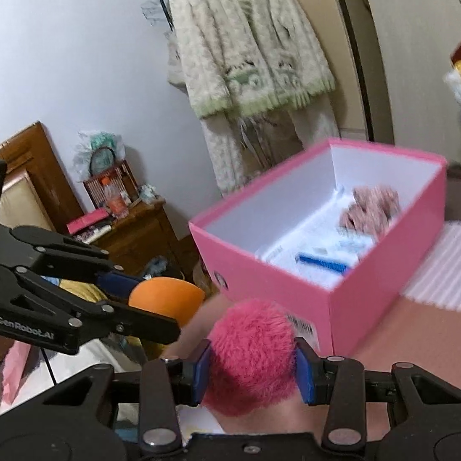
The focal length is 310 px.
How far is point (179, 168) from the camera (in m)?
1.57
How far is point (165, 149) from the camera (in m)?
1.48
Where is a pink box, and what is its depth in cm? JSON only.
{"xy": [334, 319], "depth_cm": 24.5}
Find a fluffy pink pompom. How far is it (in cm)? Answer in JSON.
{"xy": [252, 366], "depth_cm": 13.1}
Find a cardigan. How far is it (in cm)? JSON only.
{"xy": [250, 49], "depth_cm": 84.9}
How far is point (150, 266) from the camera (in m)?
1.23
